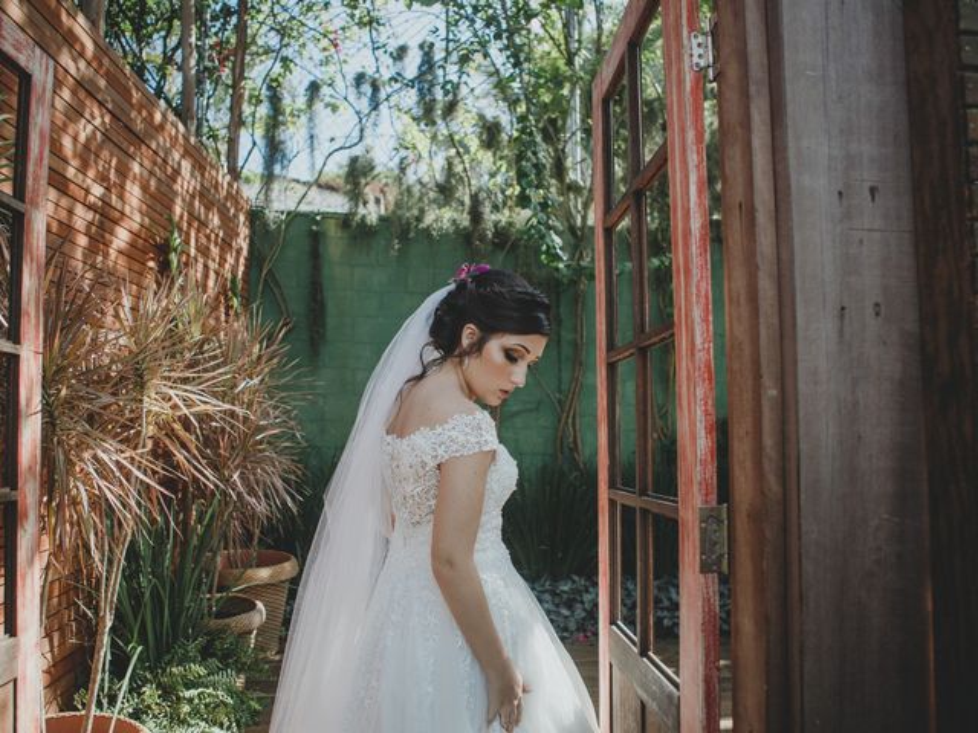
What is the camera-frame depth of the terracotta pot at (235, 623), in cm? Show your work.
Edge pixels: (215, 603), (264, 622)
True span parallel to the image plane ~ 24.5 cm
Span in the image = sqrt((264 - 215)**2 + (622 - 603)**2) = 53 px
Focal length ~ 840 px
Depth = focal length * true span / span in the image = 840 * 24.5 / 53 = 388.3 cm
